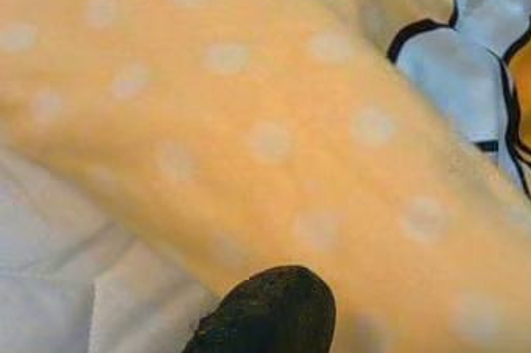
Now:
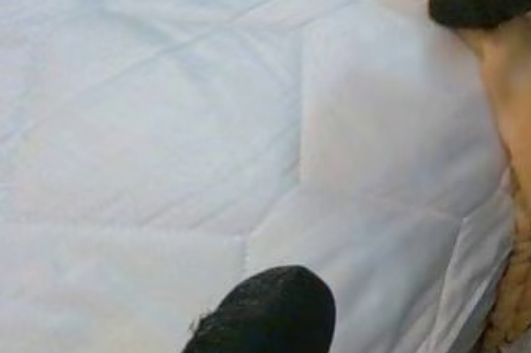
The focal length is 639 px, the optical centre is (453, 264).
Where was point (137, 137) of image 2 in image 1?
out of view
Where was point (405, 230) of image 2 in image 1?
out of view
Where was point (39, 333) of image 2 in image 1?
out of view
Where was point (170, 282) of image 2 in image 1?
out of view
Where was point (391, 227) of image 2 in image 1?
out of view
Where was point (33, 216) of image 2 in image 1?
out of view
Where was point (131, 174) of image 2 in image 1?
out of view
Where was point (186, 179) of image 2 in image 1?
out of view
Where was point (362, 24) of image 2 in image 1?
out of view
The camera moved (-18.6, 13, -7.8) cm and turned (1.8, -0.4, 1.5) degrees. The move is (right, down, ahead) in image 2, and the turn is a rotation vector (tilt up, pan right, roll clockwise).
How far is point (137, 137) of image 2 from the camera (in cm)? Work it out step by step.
Match in image 1: out of view, so can't triangulate
Depth ≈ 26.3 cm
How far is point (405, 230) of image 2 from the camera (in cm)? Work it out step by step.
Match in image 1: out of view, so can't triangulate
Depth ≈ 29.3 cm
